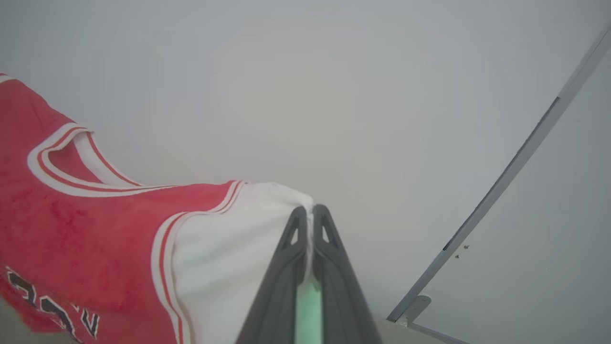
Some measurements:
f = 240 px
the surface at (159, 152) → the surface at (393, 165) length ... 534 mm
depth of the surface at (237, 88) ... 457 mm
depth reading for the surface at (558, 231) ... 510 mm
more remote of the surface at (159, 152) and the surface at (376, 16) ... the surface at (159, 152)
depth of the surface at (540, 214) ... 498 mm
